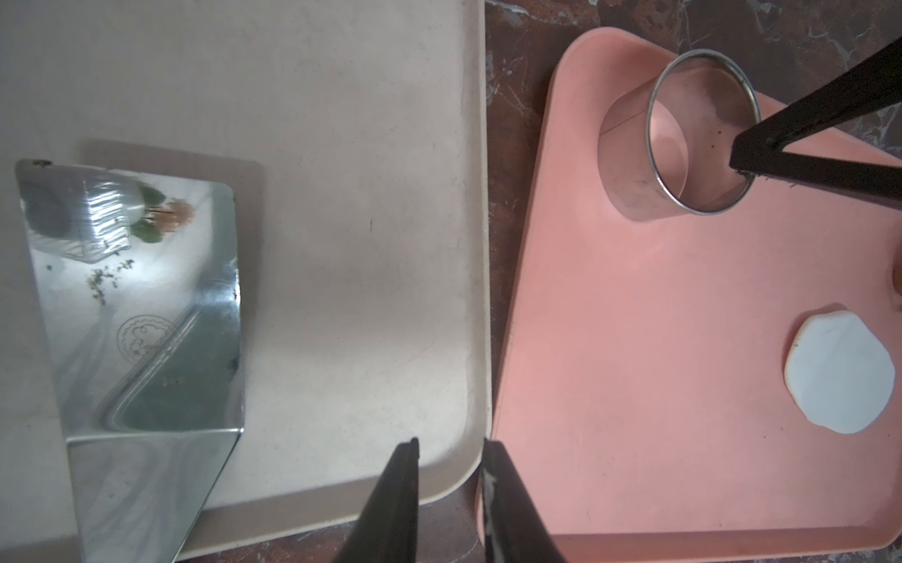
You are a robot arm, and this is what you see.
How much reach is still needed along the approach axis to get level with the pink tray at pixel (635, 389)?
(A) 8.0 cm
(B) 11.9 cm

A

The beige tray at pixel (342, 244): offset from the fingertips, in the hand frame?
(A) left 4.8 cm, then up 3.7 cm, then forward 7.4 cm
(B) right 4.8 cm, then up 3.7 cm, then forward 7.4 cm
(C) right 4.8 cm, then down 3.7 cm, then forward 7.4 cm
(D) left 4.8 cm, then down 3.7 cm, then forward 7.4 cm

A

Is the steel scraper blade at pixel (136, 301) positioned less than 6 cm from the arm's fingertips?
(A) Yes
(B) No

B

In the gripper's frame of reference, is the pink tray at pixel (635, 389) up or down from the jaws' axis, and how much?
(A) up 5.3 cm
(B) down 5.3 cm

B

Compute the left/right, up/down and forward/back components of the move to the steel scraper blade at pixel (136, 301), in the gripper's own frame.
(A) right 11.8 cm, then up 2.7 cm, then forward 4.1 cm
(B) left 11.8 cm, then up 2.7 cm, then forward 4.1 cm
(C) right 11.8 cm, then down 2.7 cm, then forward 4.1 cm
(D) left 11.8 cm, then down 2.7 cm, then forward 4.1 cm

B

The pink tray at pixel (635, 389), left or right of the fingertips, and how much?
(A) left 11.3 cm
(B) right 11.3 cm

B

